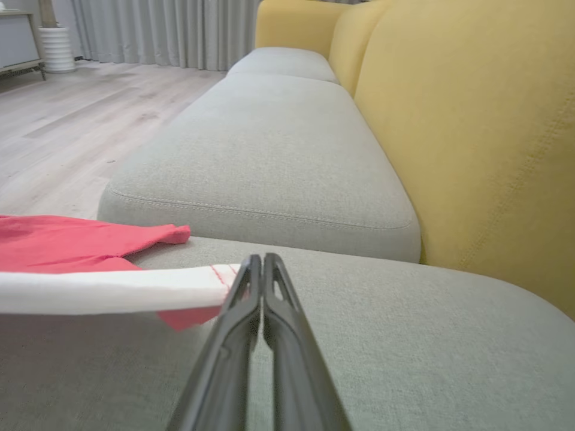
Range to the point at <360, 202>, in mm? 502
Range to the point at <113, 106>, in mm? 1860
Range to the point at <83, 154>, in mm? 1270
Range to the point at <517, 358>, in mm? 258
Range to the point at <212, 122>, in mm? 679
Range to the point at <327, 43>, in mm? 2291
